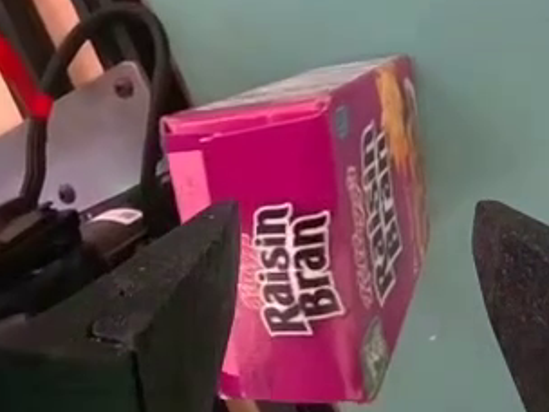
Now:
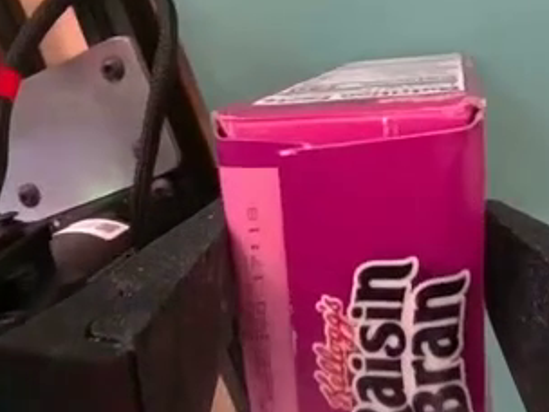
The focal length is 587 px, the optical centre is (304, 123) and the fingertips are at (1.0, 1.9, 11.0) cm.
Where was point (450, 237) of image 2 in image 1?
[316, 189]
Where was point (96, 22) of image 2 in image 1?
[109, 49]
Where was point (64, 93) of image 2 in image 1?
[87, 109]
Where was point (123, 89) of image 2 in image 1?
[133, 103]
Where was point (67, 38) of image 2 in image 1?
[88, 63]
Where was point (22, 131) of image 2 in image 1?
[57, 142]
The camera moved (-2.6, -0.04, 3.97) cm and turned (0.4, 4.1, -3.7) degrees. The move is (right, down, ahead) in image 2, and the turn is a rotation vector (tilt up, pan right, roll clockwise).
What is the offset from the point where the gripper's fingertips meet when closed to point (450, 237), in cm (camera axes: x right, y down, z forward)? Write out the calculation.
In image 1: (316, 189)
Lens distortion: small
Corrected for the turn = (316, 189) rotated by (-0.4, -4.1, 3.7) degrees = (270, 193)
Parallax in x = 270 − 450 = -180 px
Pixels from centre = 270 − 304 = -34 px
Depth = (focal length × move right − pixels from centre × move ahead) ÷ parallax = (587 × (-2.6) − (-34) × 3.97) ÷ (-180) = (-1526.2 − (-134.98)) ÷ (-180) = -1391.22 ÷ (-180) = 7.7 cm
Right of the camera = (x − centre x) × depth ÷ focal length = (450 − 304) × 7.7 ÷ 587 = 1.9 cm
Down from the camera = (y − centre y) × depth ÷ focal length = (237 − 123) × 7.7 ÷ 587 = 1.5 cm
Offset = (right, down, depth) − fingertips = (1.9, 1.5, 7.7) − (1.0, 1.9, 11.0) = (0.9, -0.4, -3.3) cm
Between the fingers? maybe
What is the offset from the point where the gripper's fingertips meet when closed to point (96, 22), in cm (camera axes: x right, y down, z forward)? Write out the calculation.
In image 1: (109, 49)
Lens distortion: small
Corrected for the turn = (109, 49) rotated by (-0.4, -4.1, 3.7) degrees = (67, 37)
Parallax in x = 67 − 96 = -29 px
Pixels from centre = 67 − 304 = -237 px
Depth = (focal length × move right − pixels from centre × move ahead) ÷ parallax = (587 × (-2.6) − (-237) × 3.97) ÷ (-29) = (-1526.2 − (-940.89)) ÷ (-29) = -585.31 ÷ (-29) = 20.2 cm
Right of the camera = (x − centre x) × depth ÷ focal length = (96 − 304) × 20.2 ÷ 587 = -7.2 cm
Down from the camera = (y − centre y) × depth ÷ focal length = (22 − 123) × 20.2 ÷ 587 = -3.5 cm
Offset = (right, down, depth) − fingertips = (-7.2, -3.5, 20.2) − (1.0, 1.9, 11.0) = (-8.2, -5.4, 9.2) cm
Between the fingers? no
